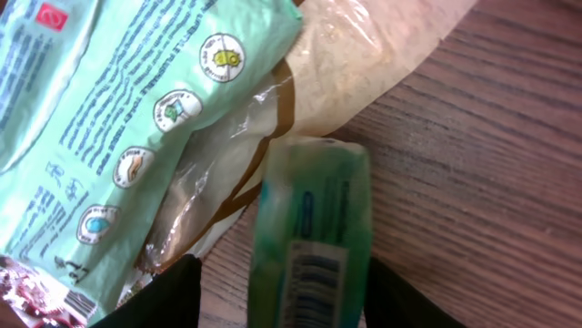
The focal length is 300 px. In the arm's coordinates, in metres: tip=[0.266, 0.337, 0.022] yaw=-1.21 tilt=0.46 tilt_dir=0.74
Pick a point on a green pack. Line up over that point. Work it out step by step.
Green pack: pixel (313, 231)
Spot straight below the gripper: (287, 270)
Gap right in the picture ≈ 0.010 m
Gap up in the picture ≈ 0.017 m
Picture right, in the arm's axes = (cos(yaw), sin(yaw)) = (cos(-1.21), sin(-1.21)) = (0.353, -0.936)
Picture up, in the arm's axes = (-sin(yaw), cos(yaw)) = (0.936, 0.353)
Move = gap right × picture right + gap up × picture up = 0.010 × (0.353, -0.936) + 0.017 × (0.936, 0.353) = (0.019, -0.003) m
Target = tip + move = (0.266, 0.337) + (0.019, -0.003) = (0.285, 0.334) m
Length of the move = √(0.019² + (-0.003)²) = 0.019 m
Lined up before moving (within 0.02 m)? 0.019 < 0.02, so yes
